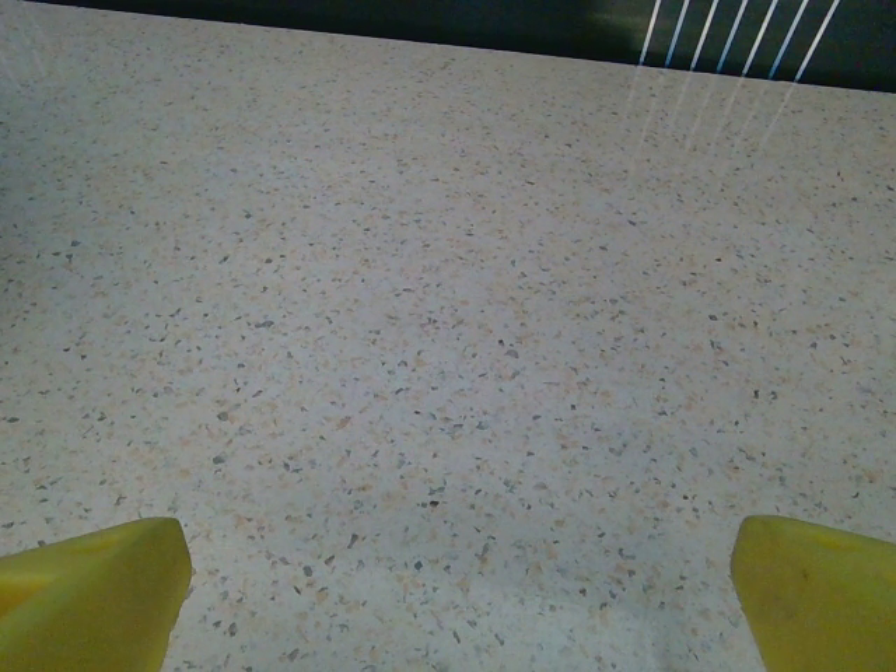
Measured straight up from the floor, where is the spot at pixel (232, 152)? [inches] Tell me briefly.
Measured up from the floor, the spot at pixel (232, 152) is at 0.0 in.
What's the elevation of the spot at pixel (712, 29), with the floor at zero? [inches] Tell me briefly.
Measured up from the floor, the spot at pixel (712, 29) is at 0.9 in.
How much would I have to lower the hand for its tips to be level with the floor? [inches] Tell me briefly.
To bring its tips level with the floor, the hand must descend 3.1 in.
